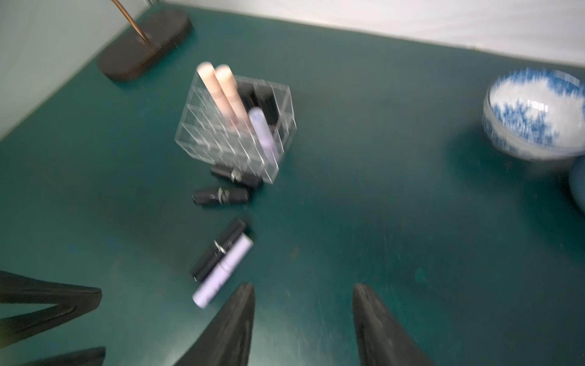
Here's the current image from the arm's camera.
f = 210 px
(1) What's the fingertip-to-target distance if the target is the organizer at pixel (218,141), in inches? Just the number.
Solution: 11.6
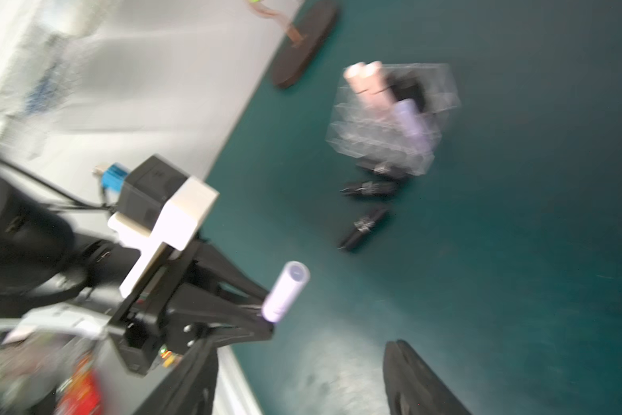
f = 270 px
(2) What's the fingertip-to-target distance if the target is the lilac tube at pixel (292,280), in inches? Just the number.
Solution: 3.5
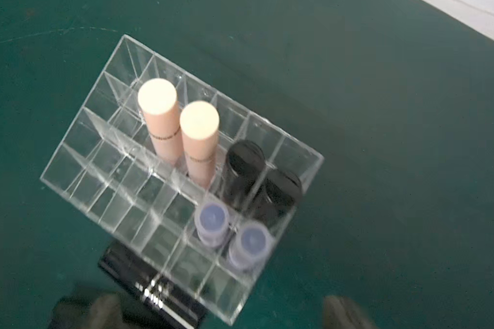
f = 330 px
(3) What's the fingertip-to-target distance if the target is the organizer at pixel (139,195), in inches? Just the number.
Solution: 6.6
